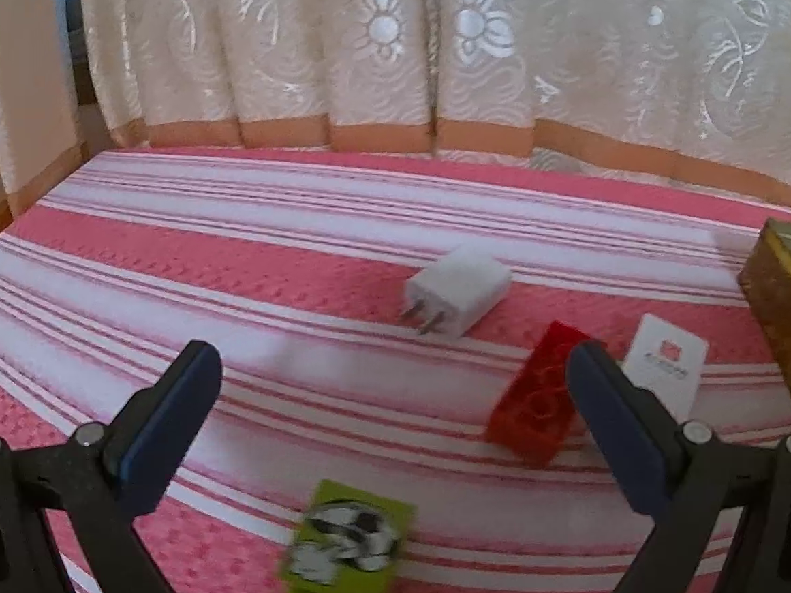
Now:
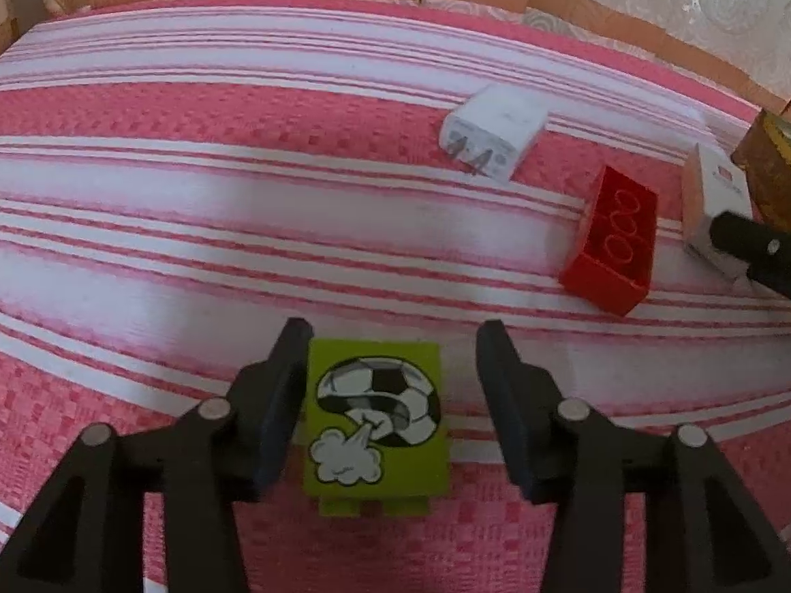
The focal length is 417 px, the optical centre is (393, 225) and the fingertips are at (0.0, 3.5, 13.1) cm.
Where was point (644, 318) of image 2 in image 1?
[572, 465]
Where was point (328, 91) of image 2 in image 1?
[323, 252]
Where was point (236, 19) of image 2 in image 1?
[263, 175]
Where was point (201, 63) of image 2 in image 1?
[225, 216]
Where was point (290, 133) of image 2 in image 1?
[285, 289]
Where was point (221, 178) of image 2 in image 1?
[224, 323]
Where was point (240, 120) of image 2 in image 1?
[248, 274]
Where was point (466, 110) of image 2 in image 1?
[424, 274]
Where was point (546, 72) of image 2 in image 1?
[537, 219]
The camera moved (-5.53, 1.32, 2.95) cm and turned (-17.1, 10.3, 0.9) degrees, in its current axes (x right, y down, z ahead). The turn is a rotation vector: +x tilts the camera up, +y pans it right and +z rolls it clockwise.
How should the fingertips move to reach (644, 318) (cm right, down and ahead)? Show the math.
In image 1: (572, 465)
Lens distortion: noticeable, but triangulation still works here
Without the rotation = (572, 465) rotated by (17.1, -10.3, -0.9) degrees = (477, 310)
Parallax in x = 477 - 644 = -167 px
Pixels from centre = 477 - 393 = 84 px
Depth = (focal length * move right - pixels from centre * move ahead) / parallax = (417 * (-5.53) - 84 * 2.95) / (-167) = (-2306.01 - 247.8) / (-167) = -2553.81 / (-167) = 15.3 cm
Right of the camera ≈ 10.8 cm
Down from the camera ≈ 4.0 cm
Offset = (right, down, depth) - fingertips = (10.8, 4.0, 15.3) - (0.0, 3.5, 13.1) = (10.8, 0.5, 2.2) cm
Between the fingers? no
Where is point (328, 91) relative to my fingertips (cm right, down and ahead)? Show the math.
In image 1: (323, 252)
Lens distortion: small
Without the rotation = (323, 252) rotated by (17.1, -10.3, -0.9) degrees = (239, 125)
Parallax in x = 239 - 328 = -89 px
Pixels from centre = 239 - 393 = -154 px
Depth = (focal length * move right - pixels from centre * move ahead) / parallax = (417 * (-5.53) - (-154) * 2.95) / (-89) = (-2306.01 - (-454.3)) / (-89) = -1851.71 / (-89) = 20.8 cm
Right of the camera ≈ -3.4 cm
Down from the camera ≈ -7.0 cm
Offset = (right, down, depth) - fingertips = (-3.4, -7.0, 20.8) - (0.0, 3.5, 13.1) = (-3.4, -10.5, 7.7) cm
Between the fingers? no
